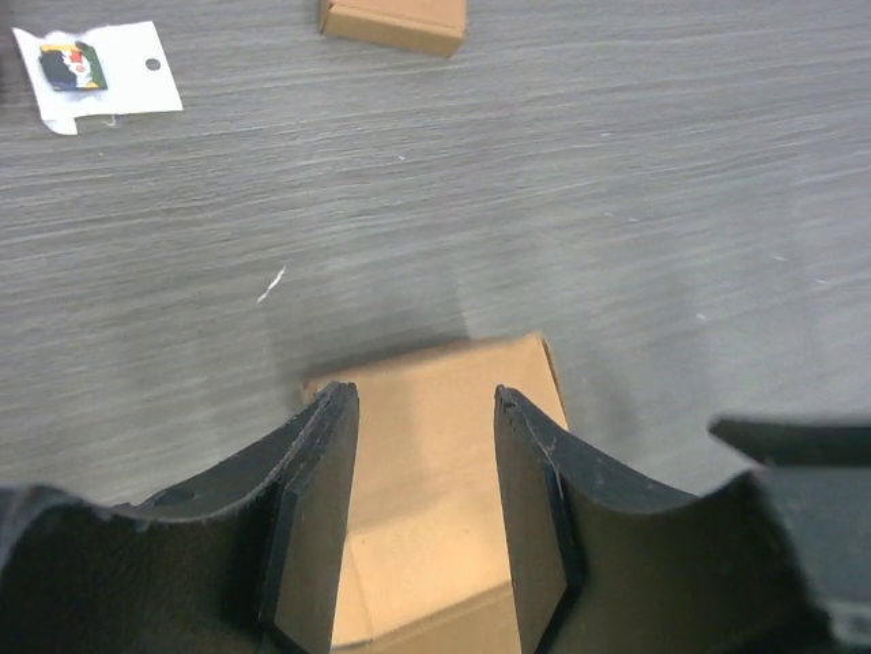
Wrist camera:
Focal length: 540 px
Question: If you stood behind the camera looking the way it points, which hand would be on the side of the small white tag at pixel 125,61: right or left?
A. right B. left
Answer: B.

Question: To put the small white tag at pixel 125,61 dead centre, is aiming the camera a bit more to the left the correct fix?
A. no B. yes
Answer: B.

